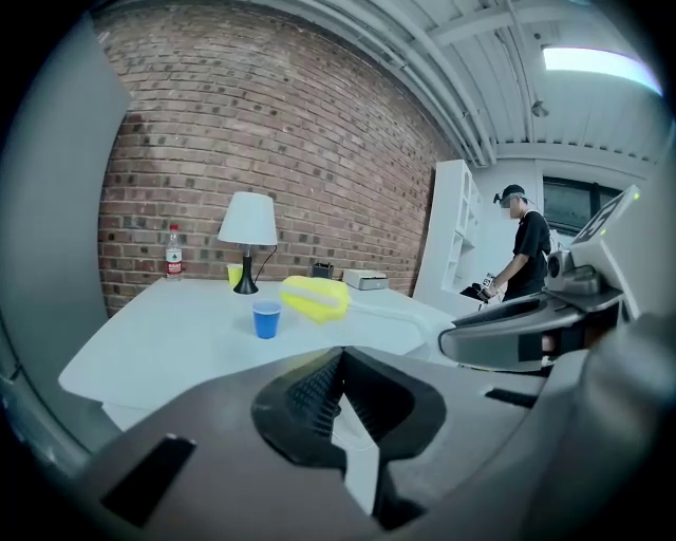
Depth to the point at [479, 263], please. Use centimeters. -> 164.9 cm
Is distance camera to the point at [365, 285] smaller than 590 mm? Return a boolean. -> False
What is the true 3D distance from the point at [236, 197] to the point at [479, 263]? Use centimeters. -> 243.7 cm
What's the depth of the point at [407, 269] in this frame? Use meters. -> 1.384 m
